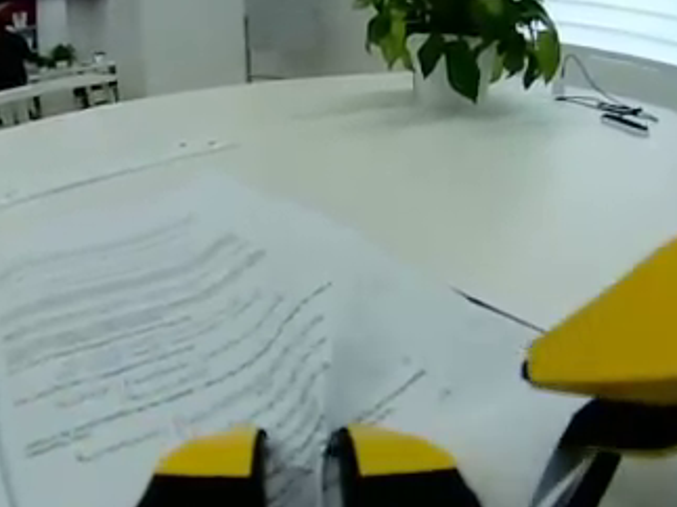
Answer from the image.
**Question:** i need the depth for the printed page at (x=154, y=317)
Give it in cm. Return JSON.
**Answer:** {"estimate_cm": 17.0}

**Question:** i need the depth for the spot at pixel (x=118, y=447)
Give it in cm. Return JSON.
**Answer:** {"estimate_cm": 11.1}

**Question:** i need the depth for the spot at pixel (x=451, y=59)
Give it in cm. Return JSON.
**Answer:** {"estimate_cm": 62.1}

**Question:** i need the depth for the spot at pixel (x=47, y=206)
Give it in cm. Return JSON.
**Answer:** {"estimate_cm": 30.8}

